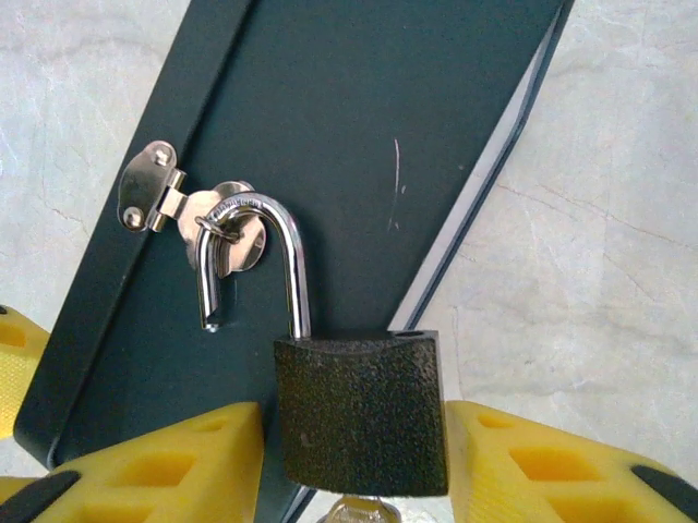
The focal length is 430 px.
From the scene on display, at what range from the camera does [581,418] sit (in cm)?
18.6

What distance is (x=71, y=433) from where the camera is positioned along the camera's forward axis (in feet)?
0.36

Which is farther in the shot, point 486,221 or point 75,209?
point 75,209

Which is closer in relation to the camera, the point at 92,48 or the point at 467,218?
the point at 467,218

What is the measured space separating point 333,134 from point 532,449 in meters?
0.07

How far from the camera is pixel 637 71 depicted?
18.1cm

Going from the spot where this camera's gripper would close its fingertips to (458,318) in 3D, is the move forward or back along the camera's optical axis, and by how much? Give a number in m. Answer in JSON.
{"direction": "forward", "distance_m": 0.110}

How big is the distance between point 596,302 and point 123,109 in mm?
285

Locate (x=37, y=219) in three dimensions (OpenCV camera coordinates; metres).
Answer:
(-0.209, -0.030, 0.290)

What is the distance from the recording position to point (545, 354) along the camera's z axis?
19.1cm

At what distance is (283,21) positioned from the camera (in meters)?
0.09

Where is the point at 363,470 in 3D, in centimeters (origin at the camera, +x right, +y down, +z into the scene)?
(0.3, 3.5, 7.3)

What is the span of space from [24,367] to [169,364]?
0.192 feet

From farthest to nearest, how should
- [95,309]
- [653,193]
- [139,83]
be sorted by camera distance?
[139,83] → [653,193] → [95,309]

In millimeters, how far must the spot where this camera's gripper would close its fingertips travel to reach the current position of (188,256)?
52

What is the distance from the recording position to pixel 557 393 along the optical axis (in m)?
0.19

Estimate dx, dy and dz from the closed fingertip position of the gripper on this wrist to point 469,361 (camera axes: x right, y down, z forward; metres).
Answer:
(0.058, 0.011, 0.109)

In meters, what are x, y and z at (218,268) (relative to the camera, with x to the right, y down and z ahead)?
(-0.027, 0.001, 0.093)

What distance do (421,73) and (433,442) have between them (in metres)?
0.07

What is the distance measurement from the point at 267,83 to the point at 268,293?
4.6 centimetres

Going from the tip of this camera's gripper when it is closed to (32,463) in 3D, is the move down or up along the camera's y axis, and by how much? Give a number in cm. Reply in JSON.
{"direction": "down", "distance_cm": 10.2}

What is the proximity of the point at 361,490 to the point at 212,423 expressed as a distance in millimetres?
30

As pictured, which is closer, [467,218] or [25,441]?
[25,441]

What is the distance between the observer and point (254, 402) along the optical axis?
3.68 inches

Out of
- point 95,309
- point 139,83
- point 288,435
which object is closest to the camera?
point 288,435

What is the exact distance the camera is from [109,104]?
27.1 cm

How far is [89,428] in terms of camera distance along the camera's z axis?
107 mm
